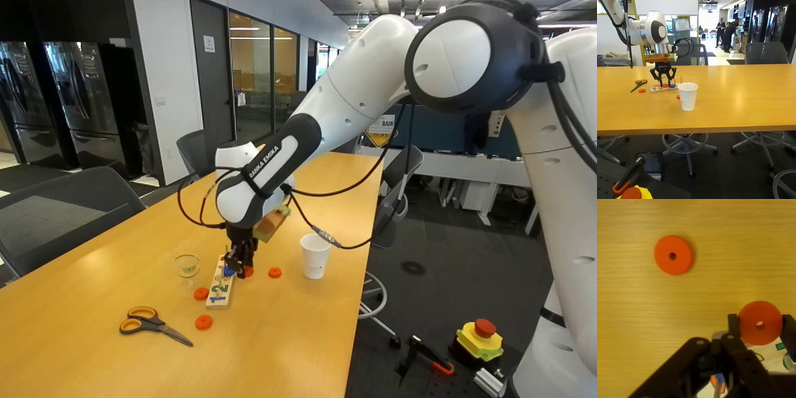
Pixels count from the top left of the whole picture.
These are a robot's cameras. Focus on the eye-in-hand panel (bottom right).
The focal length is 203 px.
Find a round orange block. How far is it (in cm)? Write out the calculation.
Pixel: (760, 311)
Opposite edges: (758, 300), (763, 345)
Apparent size = √((763 − 758)² + (345 − 300)²) = 45 px
True size ≈ 3.6 cm
Distance from the camera = focal length × true size / apparent size = 203 × 3.6 / 45 = 16.2 cm
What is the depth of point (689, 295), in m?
0.214
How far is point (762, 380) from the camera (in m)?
0.081
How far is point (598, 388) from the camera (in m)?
0.265
